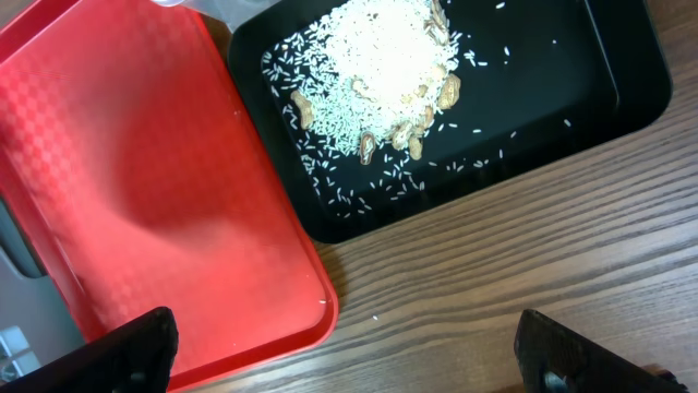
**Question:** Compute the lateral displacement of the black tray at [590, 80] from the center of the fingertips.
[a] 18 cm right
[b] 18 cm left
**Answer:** [a]

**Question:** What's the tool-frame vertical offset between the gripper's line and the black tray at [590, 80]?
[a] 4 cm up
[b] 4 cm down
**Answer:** [a]

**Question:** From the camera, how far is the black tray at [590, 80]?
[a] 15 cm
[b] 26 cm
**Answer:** [b]

